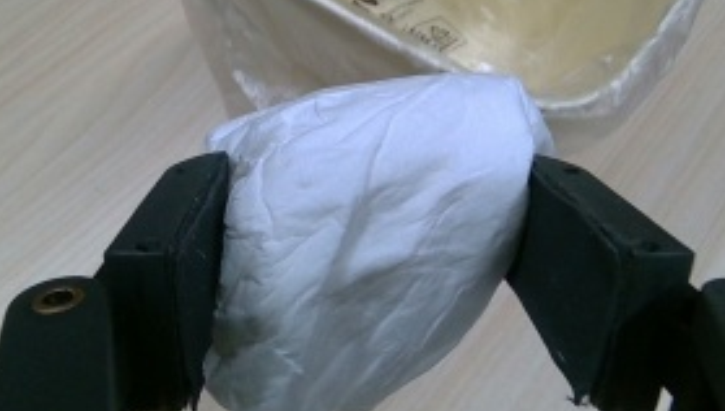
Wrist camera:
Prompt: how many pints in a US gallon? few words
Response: 8 pints

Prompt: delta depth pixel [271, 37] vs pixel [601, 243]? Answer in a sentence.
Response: It's 9.4 centimeters deeper.

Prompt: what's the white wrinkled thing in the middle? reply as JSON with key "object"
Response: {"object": "crumpled paper or tissue wad"}

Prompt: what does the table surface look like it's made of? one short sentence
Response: It looks like light wood or a wood-grain laminate.

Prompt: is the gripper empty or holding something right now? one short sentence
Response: It's holding something between its two jaws.

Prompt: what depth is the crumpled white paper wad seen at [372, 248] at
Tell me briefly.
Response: Depth: 8.9 centimeters.

